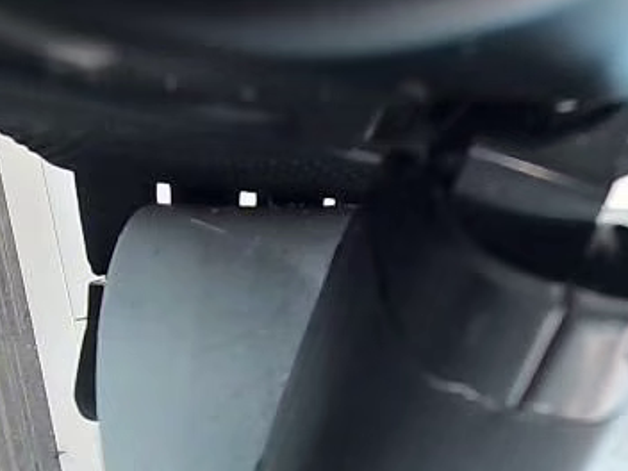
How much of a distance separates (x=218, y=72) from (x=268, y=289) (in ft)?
0.149

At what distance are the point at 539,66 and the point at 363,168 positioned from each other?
0.120 feet

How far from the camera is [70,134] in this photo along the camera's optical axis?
0.220ft

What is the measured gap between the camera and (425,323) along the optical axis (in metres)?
0.052

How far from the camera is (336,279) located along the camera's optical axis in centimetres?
6.4

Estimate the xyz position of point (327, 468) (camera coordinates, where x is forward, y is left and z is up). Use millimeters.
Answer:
(60, -2, -27)

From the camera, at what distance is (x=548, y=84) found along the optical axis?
0.056 meters

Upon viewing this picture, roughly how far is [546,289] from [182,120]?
0.038 m

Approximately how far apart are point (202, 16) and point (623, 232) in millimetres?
51

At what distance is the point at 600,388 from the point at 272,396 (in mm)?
47

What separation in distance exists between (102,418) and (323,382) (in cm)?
4.3

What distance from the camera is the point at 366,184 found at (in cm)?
10.1

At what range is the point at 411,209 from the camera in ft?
0.184

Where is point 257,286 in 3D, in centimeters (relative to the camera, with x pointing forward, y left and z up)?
(8.9, 0.9, -0.8)

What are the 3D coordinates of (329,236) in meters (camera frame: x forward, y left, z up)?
(0.095, -0.003, 0.000)

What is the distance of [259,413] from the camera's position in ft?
0.268

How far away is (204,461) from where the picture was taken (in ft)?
0.265

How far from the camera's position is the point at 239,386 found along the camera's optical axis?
8.3 centimetres
